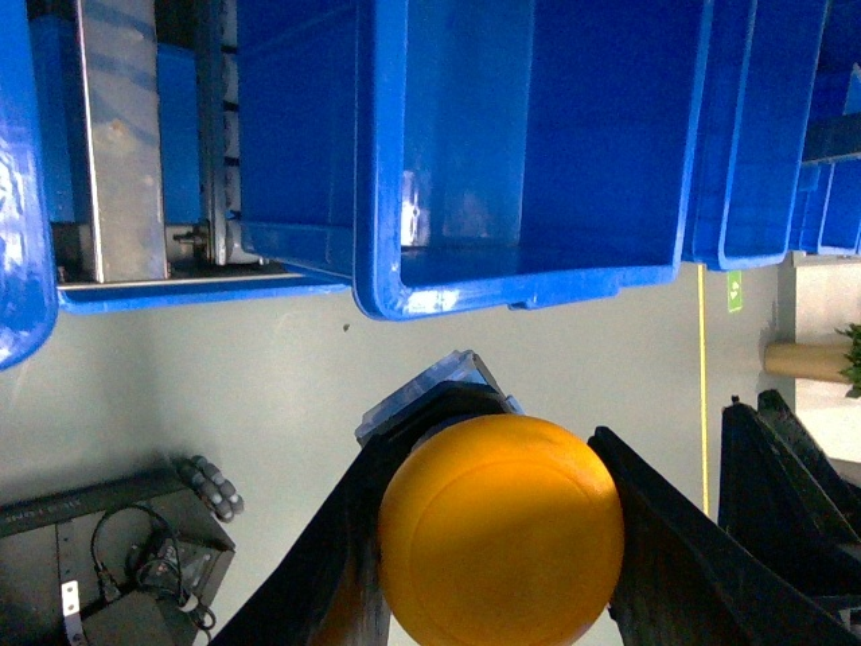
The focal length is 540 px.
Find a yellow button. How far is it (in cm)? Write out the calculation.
Position in the image: (501, 529)
Edges: (378, 530), (623, 530)
Size in the image = 623 − 378 = 245 px
True size ≈ 3.6 cm
Depth = focal length × true size / size in the image = 540 × 3.6 / 245 = 7.9 cm
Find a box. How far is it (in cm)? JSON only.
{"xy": [526, 285], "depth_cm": 33.7}
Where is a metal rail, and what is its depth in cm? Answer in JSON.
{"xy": [121, 135], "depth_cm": 29.0}
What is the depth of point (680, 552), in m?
0.069
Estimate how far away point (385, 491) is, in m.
0.082
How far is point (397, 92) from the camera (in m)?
0.236
